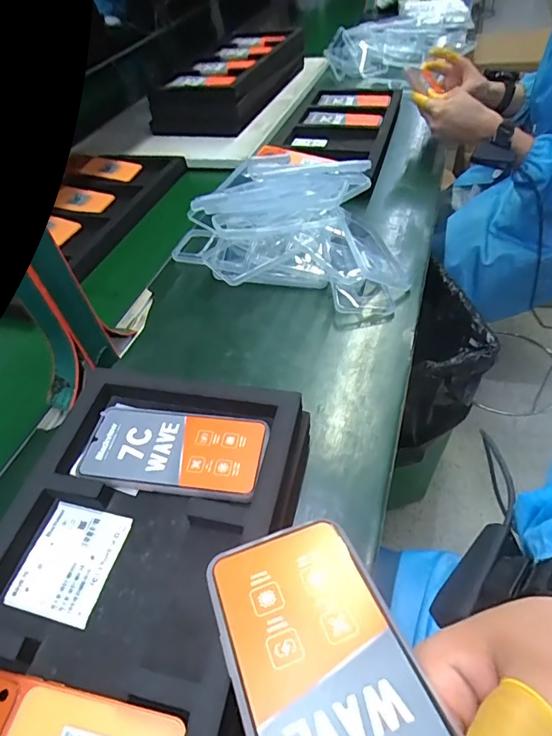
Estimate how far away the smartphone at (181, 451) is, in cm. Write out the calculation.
Edges: (86, 444), (261, 464)
Physical span across the line of sight ≈ 15.9 cm
Span in the image = sqrt((261 - 86)^2 + (464 - 444)^2) = 176 px
Focal length ≈ 440 px
Depth = focal length * physical span / span in the image = 440 * 15.9 / 176 = 39.8 cm
